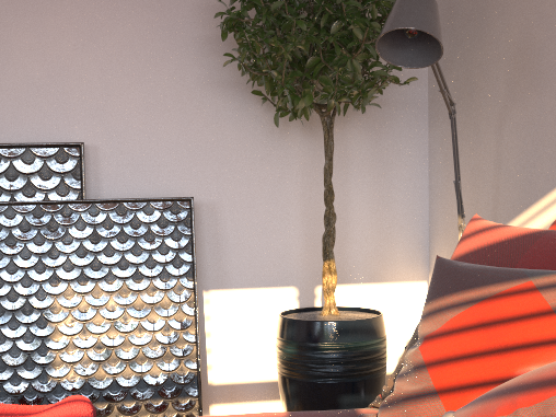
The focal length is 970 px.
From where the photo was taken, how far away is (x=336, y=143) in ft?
13.8

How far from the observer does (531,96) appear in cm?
339

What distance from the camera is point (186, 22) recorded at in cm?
404

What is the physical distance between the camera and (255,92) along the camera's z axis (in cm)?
395

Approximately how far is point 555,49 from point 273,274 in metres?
1.53

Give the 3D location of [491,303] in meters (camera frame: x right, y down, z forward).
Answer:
(0.45, 0.20, 2.05)

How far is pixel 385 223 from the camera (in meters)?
4.26

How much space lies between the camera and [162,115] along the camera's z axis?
13.2 ft

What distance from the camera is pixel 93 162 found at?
3963 mm

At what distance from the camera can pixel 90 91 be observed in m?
3.95

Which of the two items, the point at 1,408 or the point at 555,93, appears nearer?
the point at 1,408

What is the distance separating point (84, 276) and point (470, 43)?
1764mm

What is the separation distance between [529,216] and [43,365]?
1897 mm

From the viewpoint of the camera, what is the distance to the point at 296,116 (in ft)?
12.7

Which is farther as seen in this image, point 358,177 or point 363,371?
point 358,177

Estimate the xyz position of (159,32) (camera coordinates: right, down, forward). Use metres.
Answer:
(-0.49, -0.72, 4.01)

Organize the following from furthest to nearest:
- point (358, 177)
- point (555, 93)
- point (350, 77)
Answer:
1. point (358, 177)
2. point (350, 77)
3. point (555, 93)

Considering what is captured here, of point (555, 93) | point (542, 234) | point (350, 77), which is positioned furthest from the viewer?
point (350, 77)

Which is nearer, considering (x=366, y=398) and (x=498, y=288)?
(x=498, y=288)

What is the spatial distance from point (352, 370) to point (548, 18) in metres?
1.43

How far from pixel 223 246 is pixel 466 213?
1.01 metres

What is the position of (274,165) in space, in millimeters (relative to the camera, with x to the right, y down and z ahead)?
(-18, -180, 4141)

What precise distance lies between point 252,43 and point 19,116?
1027 millimetres
